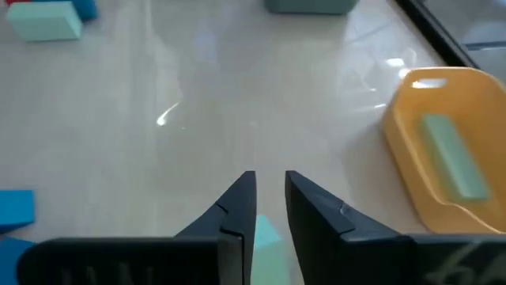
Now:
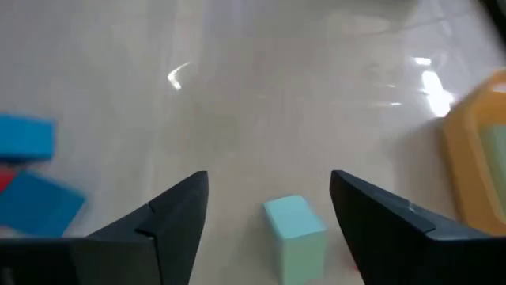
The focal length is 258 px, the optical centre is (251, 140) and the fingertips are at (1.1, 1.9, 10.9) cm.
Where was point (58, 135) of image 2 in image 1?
[38, 200]
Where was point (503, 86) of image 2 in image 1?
[420, 81]
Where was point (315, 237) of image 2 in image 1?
[275, 248]
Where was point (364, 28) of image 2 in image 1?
[308, 52]
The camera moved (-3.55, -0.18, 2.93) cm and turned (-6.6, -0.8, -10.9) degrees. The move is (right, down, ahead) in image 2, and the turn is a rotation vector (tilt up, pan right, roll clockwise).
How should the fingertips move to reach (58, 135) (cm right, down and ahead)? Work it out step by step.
In image 1: (38, 200)
Lens distortion: small
Corrected for the turn = (38, 200) rotated by (6.6, 0.8, 10.9) degrees = (42, 129)
Shift in x = 42 - 58 = -16 px
Pixels from centre = 42 - 251 = -209 px
Depth = (focal length * move right - pixels from centre * move ahead) / shift = (258 * (-3.55) - (-209) * 2.93) / (-16) = (-915.9 - (-612.37)) / (-16) = -303.53 / (-16) = 19.0 cm
Right of the camera ~ -14.4 cm
Down from the camera ~ -0.3 cm
From the fingertips = (right, down, depth) - fingertips = (-14.4, -0.3, 19.0) - (1.1, 1.9, 10.9) = (-15.5, -2.2, 8.1) cm
Between the fingers? no
